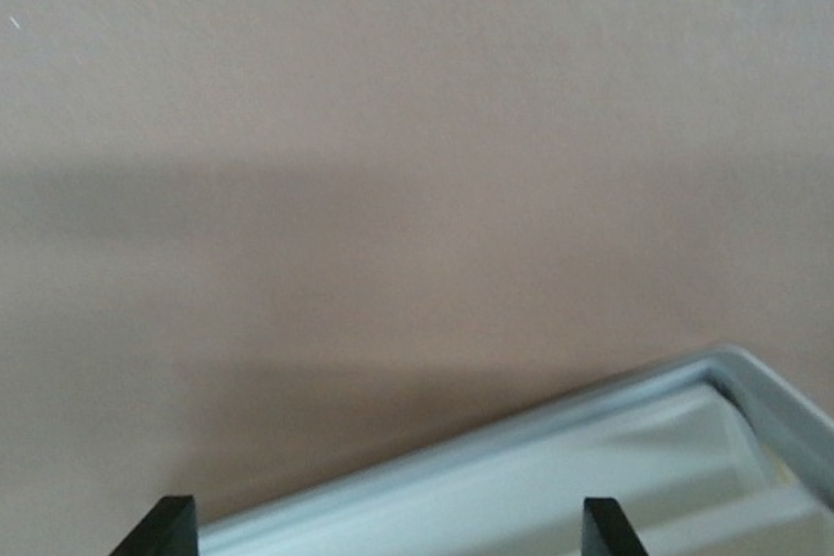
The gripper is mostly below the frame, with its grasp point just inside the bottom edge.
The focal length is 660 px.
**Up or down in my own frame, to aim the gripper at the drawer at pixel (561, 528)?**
Down

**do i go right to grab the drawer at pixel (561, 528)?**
Yes

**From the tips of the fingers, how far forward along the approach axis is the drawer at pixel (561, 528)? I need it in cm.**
10.5 centimetres

